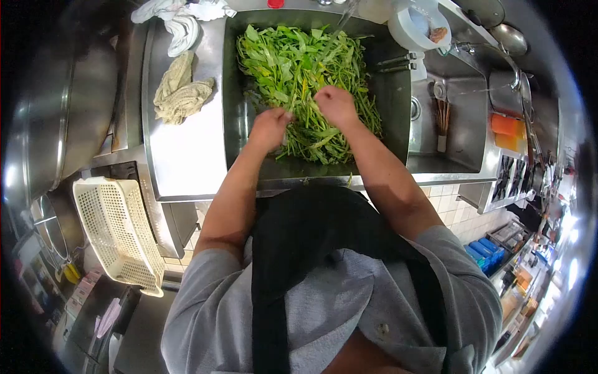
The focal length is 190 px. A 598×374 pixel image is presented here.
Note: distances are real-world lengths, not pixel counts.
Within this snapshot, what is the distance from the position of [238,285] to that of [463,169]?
1197 millimetres

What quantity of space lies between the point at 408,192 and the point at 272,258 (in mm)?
254

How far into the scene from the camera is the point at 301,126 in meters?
0.623

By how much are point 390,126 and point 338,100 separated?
29.1cm

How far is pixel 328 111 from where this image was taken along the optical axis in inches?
15.57

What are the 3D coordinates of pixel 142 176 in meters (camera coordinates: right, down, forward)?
(-0.487, -0.034, 0.447)

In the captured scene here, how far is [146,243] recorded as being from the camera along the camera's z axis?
42.5 centimetres

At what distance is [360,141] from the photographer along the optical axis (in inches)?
14.58

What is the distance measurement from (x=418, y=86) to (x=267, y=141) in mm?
841

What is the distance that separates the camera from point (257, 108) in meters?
0.695

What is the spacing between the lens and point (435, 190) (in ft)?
5.099

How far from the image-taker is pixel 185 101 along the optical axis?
0.340 meters

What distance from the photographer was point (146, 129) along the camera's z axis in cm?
37.2

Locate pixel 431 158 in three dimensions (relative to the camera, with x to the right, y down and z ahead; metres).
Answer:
(0.701, -0.155, 0.835)

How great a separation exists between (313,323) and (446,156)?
1069 millimetres

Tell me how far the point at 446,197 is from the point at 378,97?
5.489 ft

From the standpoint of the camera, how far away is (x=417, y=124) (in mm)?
786

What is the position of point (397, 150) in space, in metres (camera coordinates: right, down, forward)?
(0.310, -0.117, 0.544)
